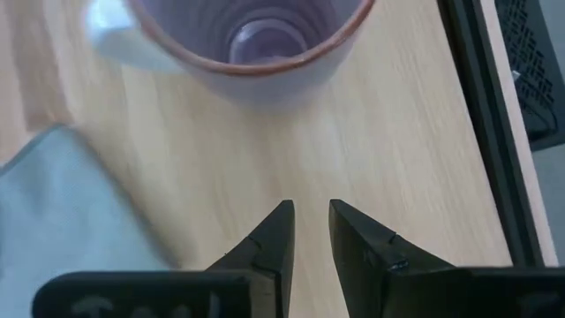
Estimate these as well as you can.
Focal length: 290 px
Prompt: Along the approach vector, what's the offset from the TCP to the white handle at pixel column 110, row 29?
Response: 1.3 inches

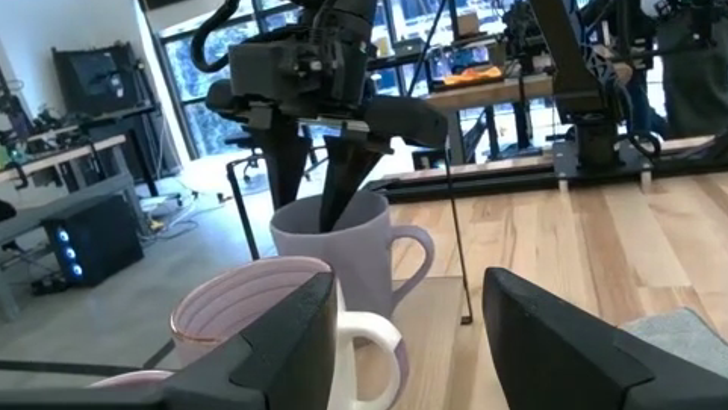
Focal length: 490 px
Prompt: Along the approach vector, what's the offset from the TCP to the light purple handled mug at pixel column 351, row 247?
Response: 8.1 inches

